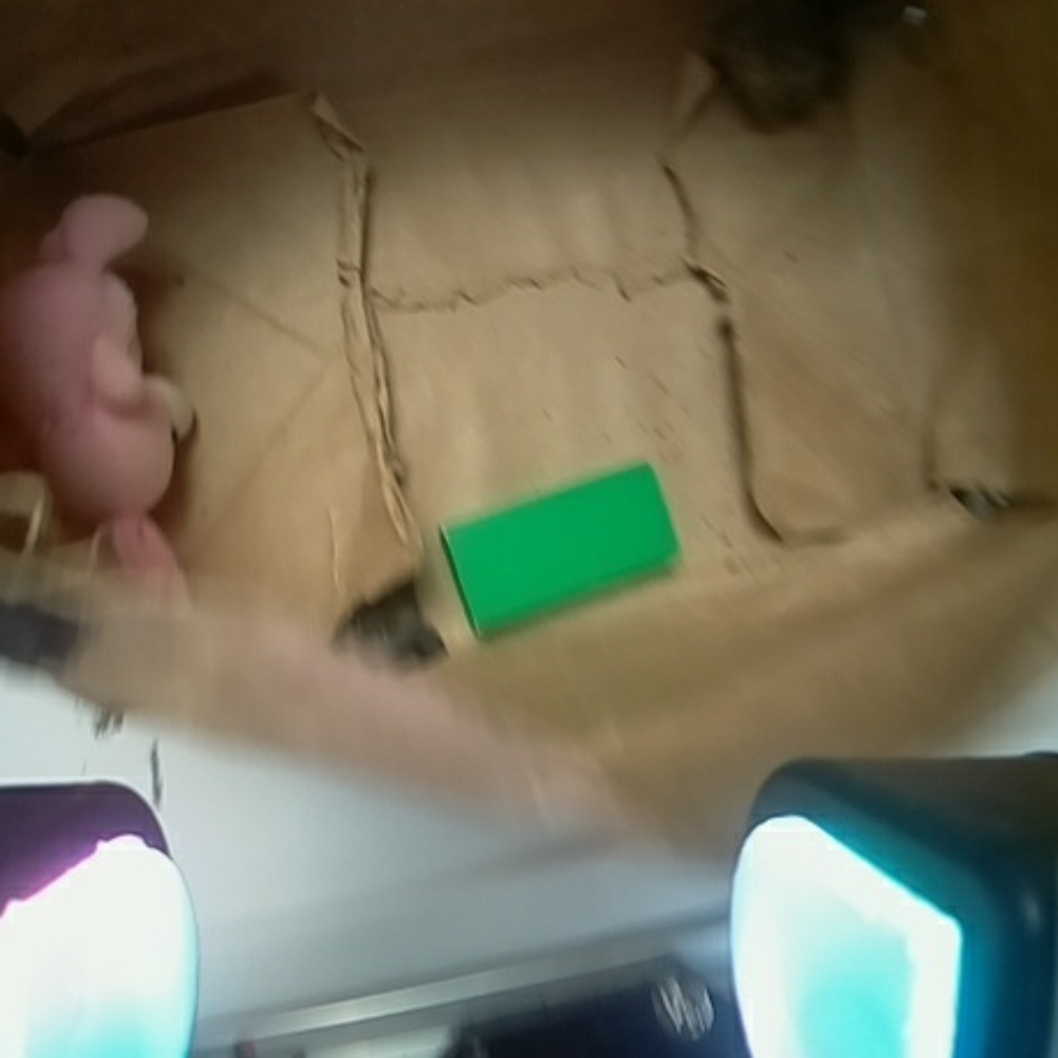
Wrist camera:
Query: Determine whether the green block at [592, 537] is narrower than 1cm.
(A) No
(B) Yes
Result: A
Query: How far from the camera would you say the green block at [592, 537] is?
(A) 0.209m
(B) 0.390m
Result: A
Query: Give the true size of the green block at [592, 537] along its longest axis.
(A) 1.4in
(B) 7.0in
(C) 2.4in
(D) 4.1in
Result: C
